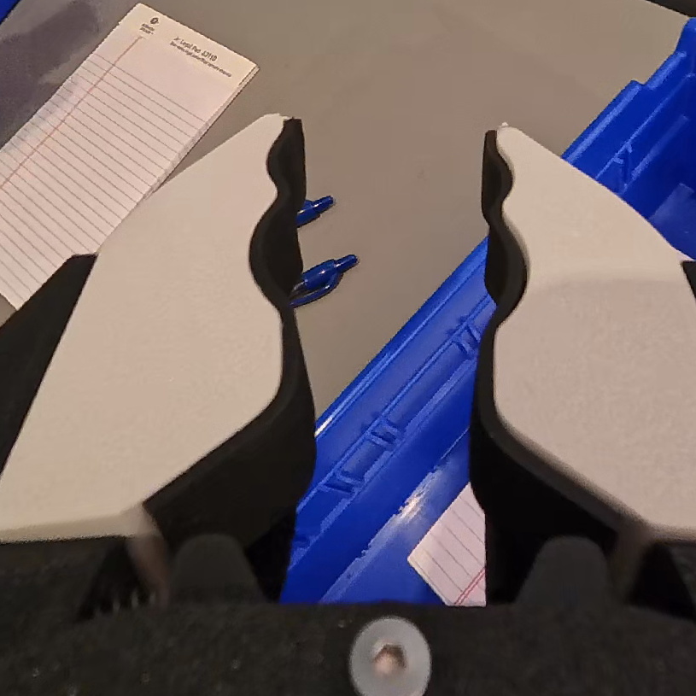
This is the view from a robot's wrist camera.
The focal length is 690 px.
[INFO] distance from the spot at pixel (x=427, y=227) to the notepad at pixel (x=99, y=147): 0.23 meters
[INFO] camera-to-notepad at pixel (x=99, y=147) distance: 0.44 meters
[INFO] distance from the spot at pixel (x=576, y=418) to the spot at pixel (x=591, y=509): 0.01 meters
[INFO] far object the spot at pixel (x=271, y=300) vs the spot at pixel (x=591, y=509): the spot at pixel (x=271, y=300)
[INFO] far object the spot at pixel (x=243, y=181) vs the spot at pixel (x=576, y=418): the spot at pixel (x=243, y=181)
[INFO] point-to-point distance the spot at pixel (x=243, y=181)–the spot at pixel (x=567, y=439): 0.06 meters
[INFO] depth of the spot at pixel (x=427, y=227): 0.35 meters
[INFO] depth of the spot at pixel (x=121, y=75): 0.45 meters
